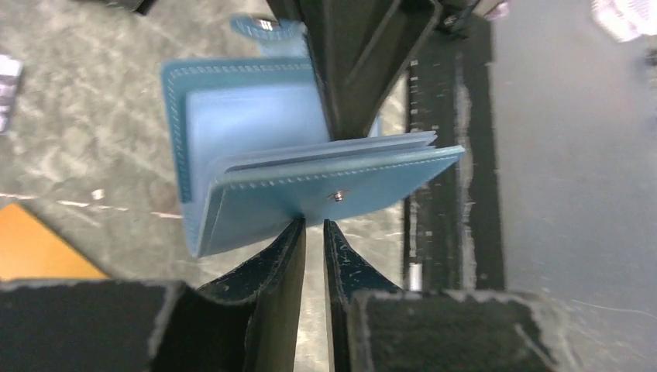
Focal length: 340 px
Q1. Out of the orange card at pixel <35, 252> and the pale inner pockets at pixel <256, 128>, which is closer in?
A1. The pale inner pockets

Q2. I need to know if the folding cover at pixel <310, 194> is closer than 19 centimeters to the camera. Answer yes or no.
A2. Yes

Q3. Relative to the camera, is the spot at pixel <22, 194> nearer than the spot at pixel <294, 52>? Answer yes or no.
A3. No

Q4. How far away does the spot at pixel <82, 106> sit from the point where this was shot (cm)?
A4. Approx. 24.5 centimeters

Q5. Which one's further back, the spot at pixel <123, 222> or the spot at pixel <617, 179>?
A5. The spot at pixel <617, 179>

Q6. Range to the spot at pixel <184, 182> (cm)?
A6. Approx. 13.4 centimeters

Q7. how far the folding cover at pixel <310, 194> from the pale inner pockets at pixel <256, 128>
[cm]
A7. Approx. 3.8 centimeters

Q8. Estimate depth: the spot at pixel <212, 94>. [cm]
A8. Approx. 12.6 centimeters

